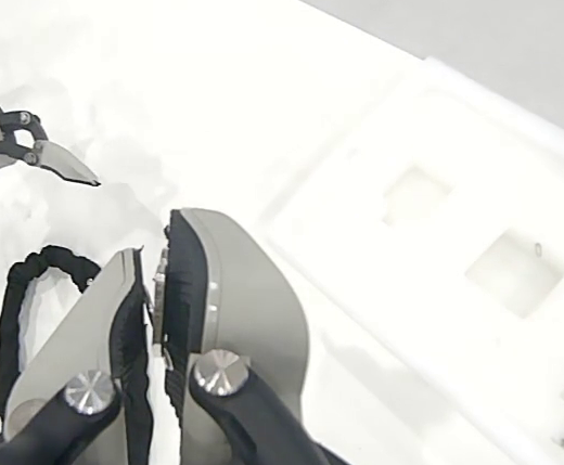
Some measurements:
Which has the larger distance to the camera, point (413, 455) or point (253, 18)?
point (253, 18)
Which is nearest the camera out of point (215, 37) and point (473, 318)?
point (473, 318)
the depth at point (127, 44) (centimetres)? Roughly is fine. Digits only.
58
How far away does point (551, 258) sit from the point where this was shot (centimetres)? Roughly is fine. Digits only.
41
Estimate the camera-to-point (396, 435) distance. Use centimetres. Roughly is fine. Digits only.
42
